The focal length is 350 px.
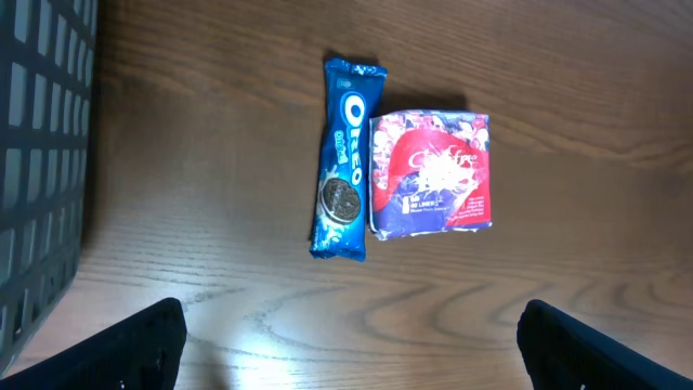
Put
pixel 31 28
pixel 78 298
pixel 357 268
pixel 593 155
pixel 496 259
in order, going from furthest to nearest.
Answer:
pixel 593 155 > pixel 496 259 > pixel 357 268 > pixel 78 298 > pixel 31 28

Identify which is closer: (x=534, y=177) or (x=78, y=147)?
(x=78, y=147)

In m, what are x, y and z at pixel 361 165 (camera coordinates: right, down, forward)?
(0.011, -0.030, 0.340)

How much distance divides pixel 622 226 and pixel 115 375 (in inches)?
25.52

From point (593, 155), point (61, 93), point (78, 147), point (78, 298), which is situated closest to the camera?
point (61, 93)

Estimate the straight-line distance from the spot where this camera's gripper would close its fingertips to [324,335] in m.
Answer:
0.313

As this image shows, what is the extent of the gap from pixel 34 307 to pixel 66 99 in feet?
0.435

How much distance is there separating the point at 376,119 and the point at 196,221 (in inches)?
7.62

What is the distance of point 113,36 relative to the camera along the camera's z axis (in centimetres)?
29.2

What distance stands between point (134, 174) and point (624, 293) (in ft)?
2.245

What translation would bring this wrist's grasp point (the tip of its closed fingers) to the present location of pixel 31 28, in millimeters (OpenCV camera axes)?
(-155, -116, 76)

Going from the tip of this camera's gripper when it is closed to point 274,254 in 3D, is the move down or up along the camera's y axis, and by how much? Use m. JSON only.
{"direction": "down", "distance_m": 0.025}

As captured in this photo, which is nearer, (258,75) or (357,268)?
(258,75)

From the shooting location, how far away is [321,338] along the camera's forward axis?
0.383 meters

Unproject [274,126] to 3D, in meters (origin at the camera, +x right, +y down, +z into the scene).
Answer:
(-0.073, -0.068, 0.344)

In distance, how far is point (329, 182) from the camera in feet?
1.119

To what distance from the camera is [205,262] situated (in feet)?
1.099

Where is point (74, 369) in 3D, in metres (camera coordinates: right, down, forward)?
(-0.048, 0.030, 0.060)

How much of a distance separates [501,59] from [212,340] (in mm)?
452

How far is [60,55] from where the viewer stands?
211 millimetres

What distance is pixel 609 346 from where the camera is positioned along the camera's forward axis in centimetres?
6.8

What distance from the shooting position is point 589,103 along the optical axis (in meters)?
0.479

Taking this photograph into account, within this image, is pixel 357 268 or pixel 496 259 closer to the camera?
pixel 357 268

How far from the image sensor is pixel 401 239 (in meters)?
0.403

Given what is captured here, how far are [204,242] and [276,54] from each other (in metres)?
0.192

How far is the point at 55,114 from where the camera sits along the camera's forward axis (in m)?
0.213

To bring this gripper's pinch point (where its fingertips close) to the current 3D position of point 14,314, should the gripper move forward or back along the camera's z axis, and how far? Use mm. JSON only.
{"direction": "forward", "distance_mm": 85}
